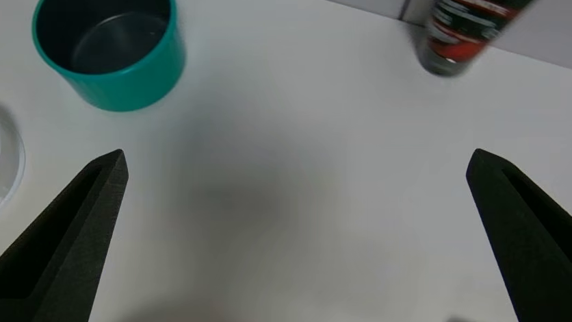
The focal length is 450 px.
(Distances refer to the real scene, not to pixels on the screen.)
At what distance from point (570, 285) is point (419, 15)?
0.38m

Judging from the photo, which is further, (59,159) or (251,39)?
(251,39)

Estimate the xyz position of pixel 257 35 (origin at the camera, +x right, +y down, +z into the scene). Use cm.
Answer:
(-2.7, -11.6, 41.9)

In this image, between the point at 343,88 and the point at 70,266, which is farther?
the point at 343,88

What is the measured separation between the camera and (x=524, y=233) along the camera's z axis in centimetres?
9.4

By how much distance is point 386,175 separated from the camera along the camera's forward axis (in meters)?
0.37

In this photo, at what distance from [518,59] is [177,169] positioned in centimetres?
31.7

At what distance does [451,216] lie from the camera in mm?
358

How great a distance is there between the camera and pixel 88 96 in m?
0.35

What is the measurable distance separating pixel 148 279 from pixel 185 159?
10.2 centimetres

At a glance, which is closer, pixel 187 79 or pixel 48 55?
pixel 48 55

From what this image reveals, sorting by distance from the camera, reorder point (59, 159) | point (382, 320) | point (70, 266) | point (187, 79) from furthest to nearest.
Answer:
point (187, 79)
point (59, 159)
point (382, 320)
point (70, 266)

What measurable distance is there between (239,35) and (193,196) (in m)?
0.16

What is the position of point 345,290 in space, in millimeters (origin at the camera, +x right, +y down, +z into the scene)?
(45, 98, 334)

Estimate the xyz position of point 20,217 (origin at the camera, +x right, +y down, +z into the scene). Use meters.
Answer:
(-0.219, 0.046, 0.348)

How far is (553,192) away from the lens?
36.8cm

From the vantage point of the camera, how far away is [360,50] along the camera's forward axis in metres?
0.41

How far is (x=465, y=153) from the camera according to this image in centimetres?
37.9

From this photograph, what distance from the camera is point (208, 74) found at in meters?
0.40

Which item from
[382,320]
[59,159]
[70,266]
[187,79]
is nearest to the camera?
[70,266]

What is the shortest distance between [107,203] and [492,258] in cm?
32.2

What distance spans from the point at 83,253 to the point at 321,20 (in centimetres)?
37.9

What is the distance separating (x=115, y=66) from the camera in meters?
0.40
